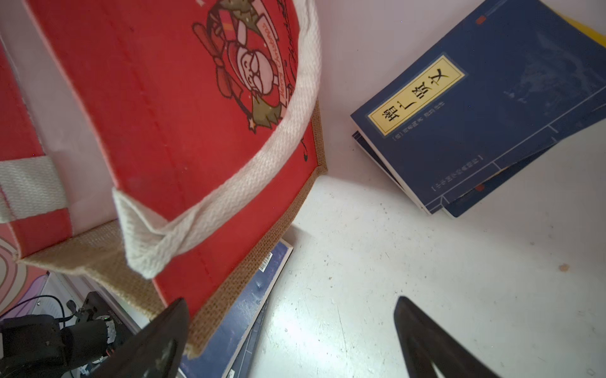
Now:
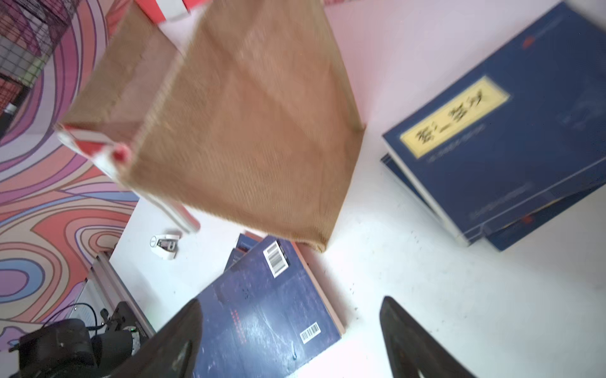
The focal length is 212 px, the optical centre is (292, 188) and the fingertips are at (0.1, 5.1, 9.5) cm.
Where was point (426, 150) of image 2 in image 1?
[392, 127]
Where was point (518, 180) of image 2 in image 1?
[472, 153]
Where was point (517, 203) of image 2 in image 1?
[471, 174]
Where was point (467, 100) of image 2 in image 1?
[428, 78]
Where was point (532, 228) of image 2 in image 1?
[484, 194]
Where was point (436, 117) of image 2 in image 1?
[401, 95]
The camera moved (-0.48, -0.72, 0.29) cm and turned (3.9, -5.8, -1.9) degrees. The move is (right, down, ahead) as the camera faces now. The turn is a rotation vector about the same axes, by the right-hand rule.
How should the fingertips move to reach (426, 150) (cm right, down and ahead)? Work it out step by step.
In image 1: (392, 127)
Lens distortion: small
Without the rotation = (392, 127) rotated by (-3.9, 5.8, 1.9) degrees = (419, 143)
Disparity in x = 419 - 426 = -7 px, too small to triangulate
Depth ≈ 22.6 cm
Right of the camera ≈ 14.3 cm
Down from the camera ≈ -3.8 cm
Offset = (right, down, depth) - fingertips = (14.3, -3.8, 22.6) - (0.1, 5.1, 9.5) = (14.2, -8.9, 13.1) cm
Between the fingers? no
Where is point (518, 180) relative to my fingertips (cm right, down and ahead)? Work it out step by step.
In image 1: (472, 153)
Lens distortion: small
Without the rotation = (472, 153) rotated by (-3.9, 5.8, 1.9) degrees = (512, 172)
Disparity in y = 172 - 180 = -8 px, too small to triangulate
Depth ≈ 18.6 cm
Right of the camera = (x - centre x) × depth / focal length = (518 - 292) × 18.6 / 212 = 19.8 cm
Down from the camera = (y - centre y) × depth / focal length = (180 - 188) × 18.6 / 212 = -0.7 cm
Offset = (right, down, depth) - fingertips = (19.8, -0.7, 18.6) - (0.1, 5.1, 9.5) = (19.7, -5.8, 9.1) cm
Between the fingers? no
